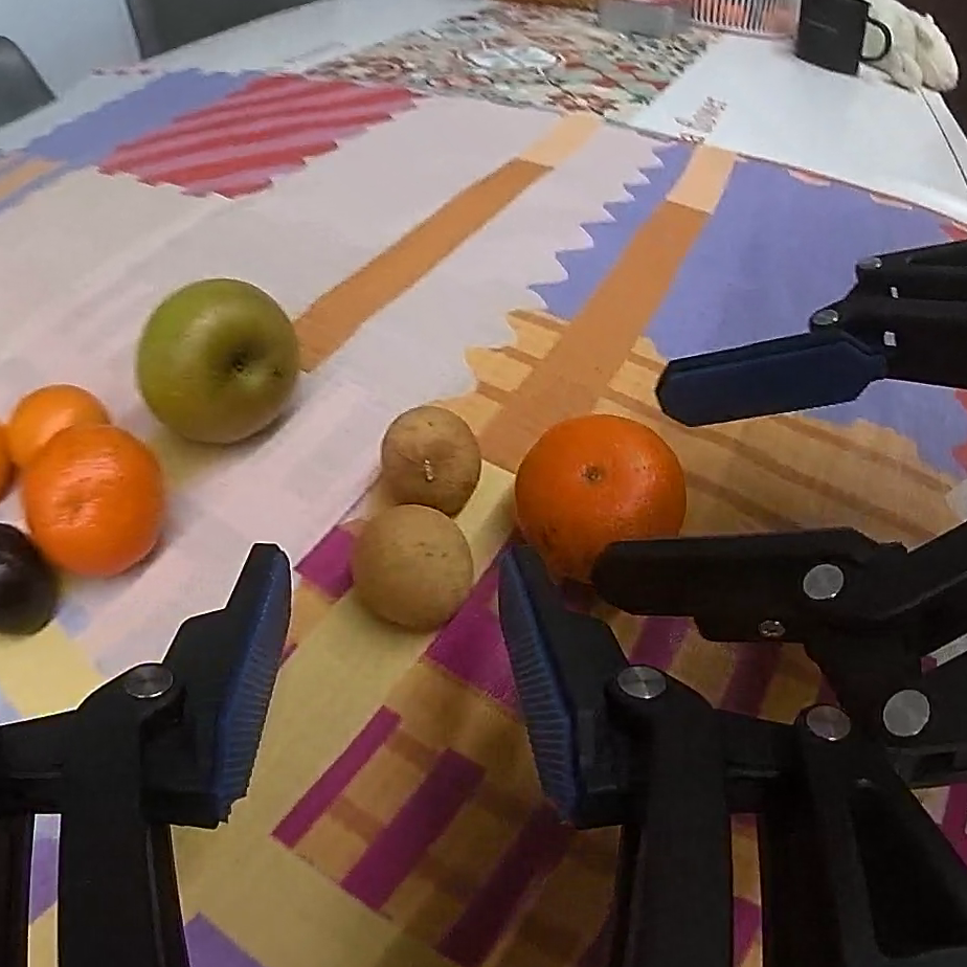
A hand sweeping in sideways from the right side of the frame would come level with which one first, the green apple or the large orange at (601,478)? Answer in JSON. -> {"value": "the large orange"}
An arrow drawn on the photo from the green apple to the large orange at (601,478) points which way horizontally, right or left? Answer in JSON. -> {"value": "right"}
